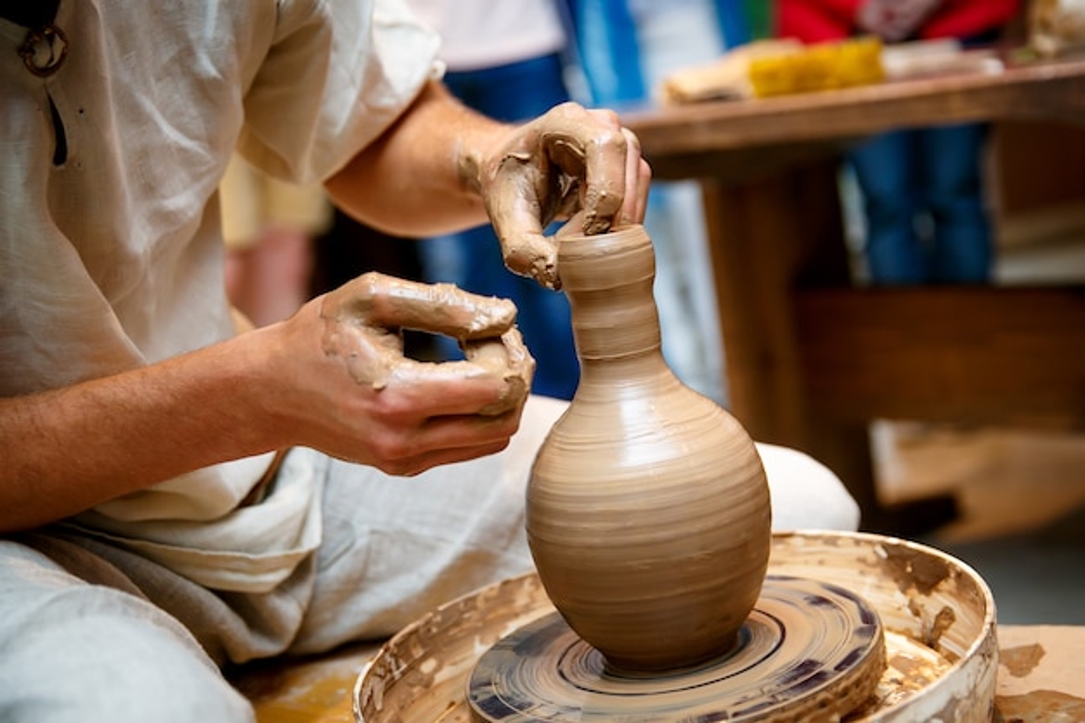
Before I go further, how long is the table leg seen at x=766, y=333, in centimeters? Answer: close to 66.0 cm
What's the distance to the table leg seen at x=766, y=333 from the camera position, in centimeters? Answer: Its depth is about 389.7 cm.
